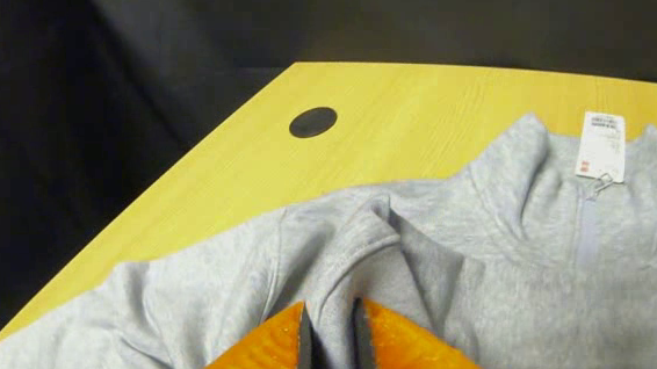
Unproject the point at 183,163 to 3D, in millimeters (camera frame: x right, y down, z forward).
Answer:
(-176, -26, 429)

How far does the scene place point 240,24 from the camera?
518mm

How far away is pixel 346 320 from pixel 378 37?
0.398m

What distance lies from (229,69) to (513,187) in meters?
0.555

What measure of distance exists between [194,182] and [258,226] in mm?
142

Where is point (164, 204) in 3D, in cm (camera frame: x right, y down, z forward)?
(-17.7, 2.9, 37.6)

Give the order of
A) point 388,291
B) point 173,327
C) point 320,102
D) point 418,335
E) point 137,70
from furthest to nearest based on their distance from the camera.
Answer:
point 137,70 > point 320,102 > point 173,327 > point 388,291 > point 418,335

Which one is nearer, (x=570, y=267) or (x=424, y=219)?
(x=570, y=267)

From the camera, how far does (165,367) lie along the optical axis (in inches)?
8.27

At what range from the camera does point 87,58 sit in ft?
2.081

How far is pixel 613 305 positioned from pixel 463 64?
34.5 cm

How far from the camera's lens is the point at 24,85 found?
509mm

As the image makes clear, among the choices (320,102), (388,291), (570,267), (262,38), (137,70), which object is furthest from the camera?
(137,70)

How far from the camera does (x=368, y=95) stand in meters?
0.414

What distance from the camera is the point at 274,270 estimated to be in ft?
0.759

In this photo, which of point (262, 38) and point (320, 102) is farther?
point (262, 38)

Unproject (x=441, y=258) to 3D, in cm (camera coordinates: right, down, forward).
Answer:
(6.4, 4.9, 20.1)

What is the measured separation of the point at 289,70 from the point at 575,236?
0.465 m

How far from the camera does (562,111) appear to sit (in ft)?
0.967

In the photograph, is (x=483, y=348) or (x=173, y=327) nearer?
(x=483, y=348)

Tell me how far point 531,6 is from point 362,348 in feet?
1.199

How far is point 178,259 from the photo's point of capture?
296mm

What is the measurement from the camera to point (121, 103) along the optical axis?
0.756 metres
